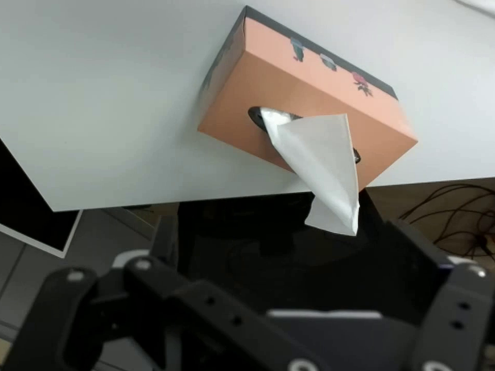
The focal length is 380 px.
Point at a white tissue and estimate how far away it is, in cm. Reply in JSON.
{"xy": [310, 140], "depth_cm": 39.0}
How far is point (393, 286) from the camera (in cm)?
71.4
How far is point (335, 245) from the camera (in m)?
0.825
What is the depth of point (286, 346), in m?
0.074
